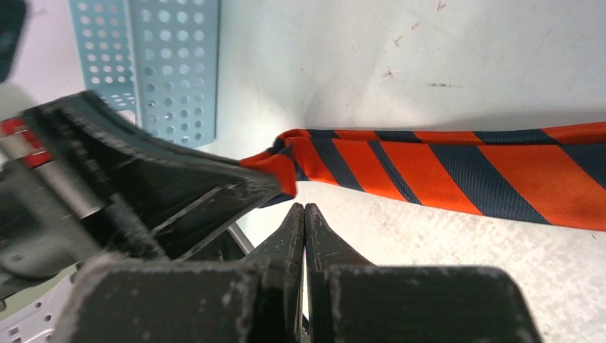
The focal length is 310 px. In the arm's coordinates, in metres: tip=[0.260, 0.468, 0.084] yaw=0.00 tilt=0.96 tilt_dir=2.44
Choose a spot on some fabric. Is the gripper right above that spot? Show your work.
Fabric: at (524, 175)
Spot straight below the gripper: (382, 177)
Gap right in the picture ≈ 0.073 m
Gap up in the picture ≈ 0.019 m
Picture right, in the arm's axes = (cos(yaw), sin(yaw)) = (cos(0.00), sin(0.00)) = (1.000, 0.000)
Picture up, in the arm's axes = (-sin(yaw), cos(yaw)) = (0.000, 1.000)
Move = gap right × picture right + gap up × picture up = 0.073 × (1.000, 0.000) + 0.019 × (0.000, 1.000) = (0.073, 0.019) m
Goal = tip + move = (0.260, 0.468) + (0.073, 0.019) = (0.333, 0.487) m
Length of the move = √(0.073² + 0.019²) = 0.075 m
Lined up (within 0.02 m)? 0.075 ≥ 0.02, so no
